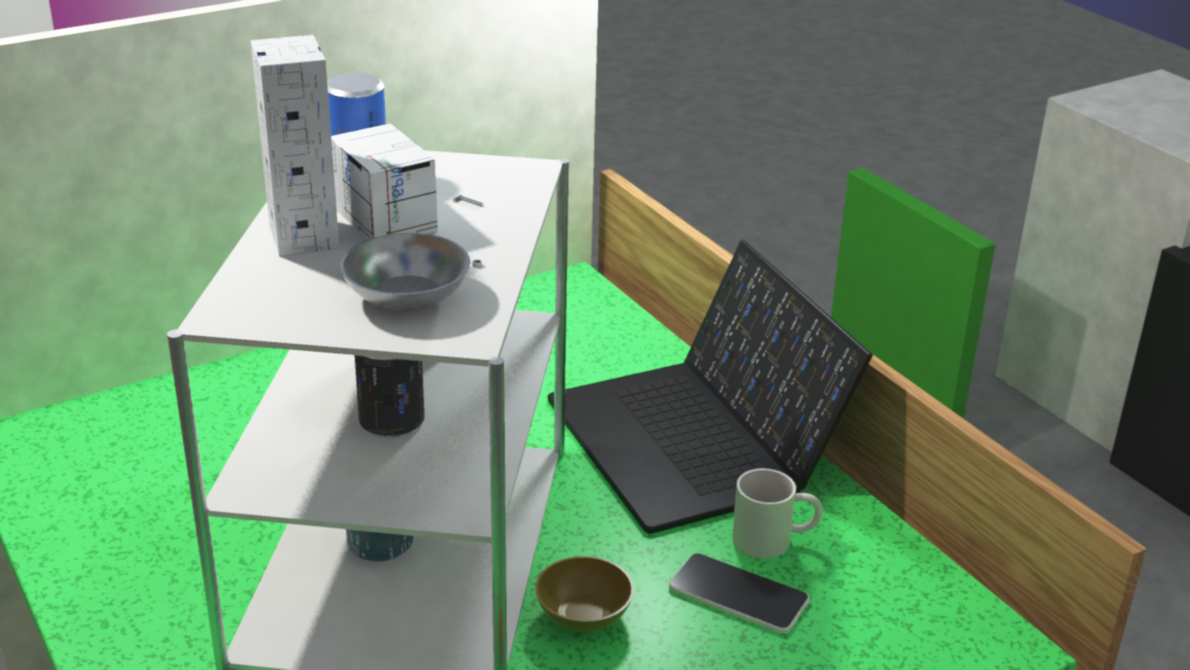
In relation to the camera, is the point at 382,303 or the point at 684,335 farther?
the point at 684,335

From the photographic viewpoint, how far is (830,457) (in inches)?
82.43

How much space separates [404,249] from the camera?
1.55 meters

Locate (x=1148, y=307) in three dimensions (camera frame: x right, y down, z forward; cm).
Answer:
(126.5, -6.3, 342.6)

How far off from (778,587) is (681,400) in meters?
0.40

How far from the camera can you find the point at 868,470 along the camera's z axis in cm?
202.5

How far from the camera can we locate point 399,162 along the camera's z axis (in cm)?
158.2

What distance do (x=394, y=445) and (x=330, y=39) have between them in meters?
0.69

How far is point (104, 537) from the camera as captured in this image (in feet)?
6.09

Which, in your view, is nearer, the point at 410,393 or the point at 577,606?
the point at 410,393

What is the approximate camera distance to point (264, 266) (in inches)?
61.48

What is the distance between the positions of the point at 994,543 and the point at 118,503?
110.1 centimetres

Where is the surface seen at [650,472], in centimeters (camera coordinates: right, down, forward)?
(7.3, 18.1, 197.9)

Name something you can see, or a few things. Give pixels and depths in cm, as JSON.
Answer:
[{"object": "box", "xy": [384, 182], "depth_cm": 157.2}, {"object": "bowl", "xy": [405, 269], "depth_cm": 154.6}]

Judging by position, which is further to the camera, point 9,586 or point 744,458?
point 9,586

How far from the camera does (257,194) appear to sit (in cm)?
212.1

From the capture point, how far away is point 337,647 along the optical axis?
5.542 ft

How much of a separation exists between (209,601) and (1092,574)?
38.74 inches
